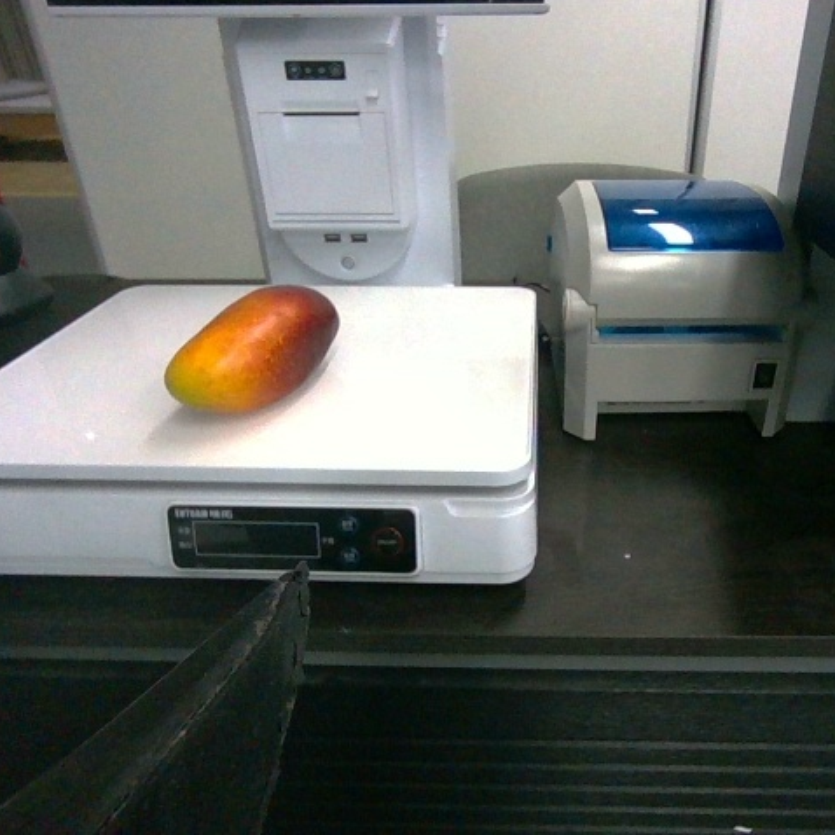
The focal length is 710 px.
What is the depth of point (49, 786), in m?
0.07
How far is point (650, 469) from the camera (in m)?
0.52
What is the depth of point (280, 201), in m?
0.61
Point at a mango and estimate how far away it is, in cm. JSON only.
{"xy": [250, 348], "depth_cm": 38.5}
